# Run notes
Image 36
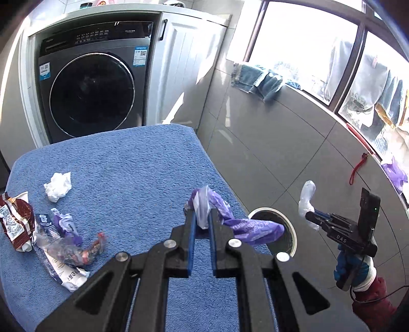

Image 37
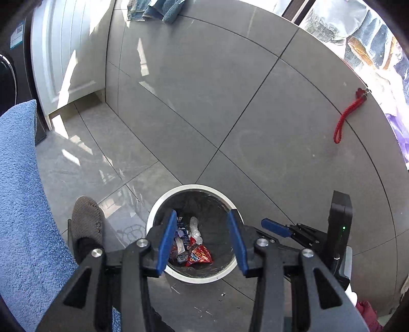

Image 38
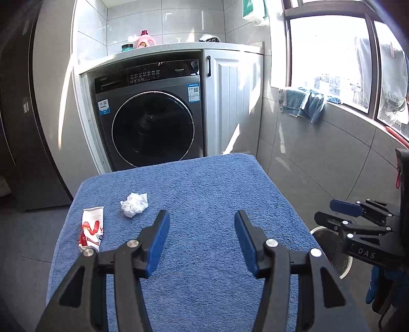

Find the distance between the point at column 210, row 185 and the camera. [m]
0.406
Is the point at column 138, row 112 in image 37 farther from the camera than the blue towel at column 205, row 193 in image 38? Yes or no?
yes
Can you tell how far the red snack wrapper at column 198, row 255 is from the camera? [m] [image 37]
0.417
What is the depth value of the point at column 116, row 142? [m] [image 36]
0.352
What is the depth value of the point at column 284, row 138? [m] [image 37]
0.306
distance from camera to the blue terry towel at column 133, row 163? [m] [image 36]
0.323
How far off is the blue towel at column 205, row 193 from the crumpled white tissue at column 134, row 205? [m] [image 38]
0.170
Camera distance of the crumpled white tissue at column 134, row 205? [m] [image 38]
0.321
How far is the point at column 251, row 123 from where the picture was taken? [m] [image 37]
0.341
